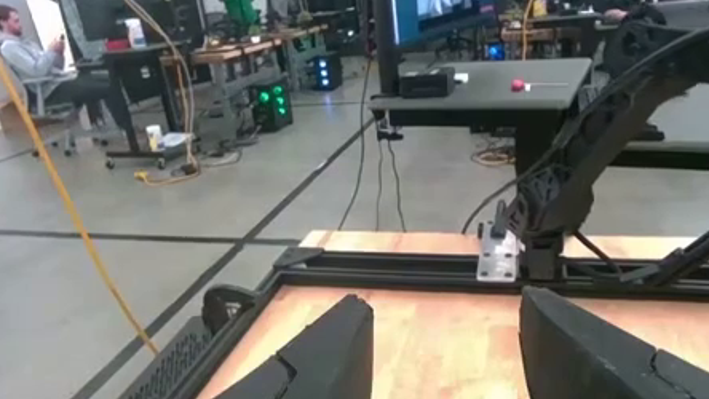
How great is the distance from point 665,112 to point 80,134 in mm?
5013

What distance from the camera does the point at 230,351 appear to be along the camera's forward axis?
2.022ft

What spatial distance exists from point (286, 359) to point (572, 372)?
4.3cm

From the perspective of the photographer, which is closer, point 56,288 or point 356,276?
point 356,276

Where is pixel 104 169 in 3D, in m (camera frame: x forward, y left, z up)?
(4.416, 2.047, 0.240)

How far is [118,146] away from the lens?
4.681m

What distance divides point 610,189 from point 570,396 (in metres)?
3.169

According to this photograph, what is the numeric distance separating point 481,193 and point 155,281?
1877mm

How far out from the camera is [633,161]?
98.0cm

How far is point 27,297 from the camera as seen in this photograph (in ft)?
8.366

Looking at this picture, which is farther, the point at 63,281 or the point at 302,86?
the point at 302,86

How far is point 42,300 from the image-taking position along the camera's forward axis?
8.205ft

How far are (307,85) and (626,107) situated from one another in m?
5.825

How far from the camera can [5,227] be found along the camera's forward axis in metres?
3.405

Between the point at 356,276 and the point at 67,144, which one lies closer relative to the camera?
the point at 356,276

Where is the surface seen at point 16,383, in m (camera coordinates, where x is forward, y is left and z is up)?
(1.951, 1.228, -0.675)

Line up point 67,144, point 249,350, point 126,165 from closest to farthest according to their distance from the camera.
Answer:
point 249,350 < point 126,165 < point 67,144

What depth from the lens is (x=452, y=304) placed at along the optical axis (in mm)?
653

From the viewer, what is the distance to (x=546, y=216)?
0.596m

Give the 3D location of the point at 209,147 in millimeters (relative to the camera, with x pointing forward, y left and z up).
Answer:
(4529, 1221, 440)

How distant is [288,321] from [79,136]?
16.289 ft

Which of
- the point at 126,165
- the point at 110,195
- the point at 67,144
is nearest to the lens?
the point at 110,195

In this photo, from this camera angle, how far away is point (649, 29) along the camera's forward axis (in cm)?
37.4
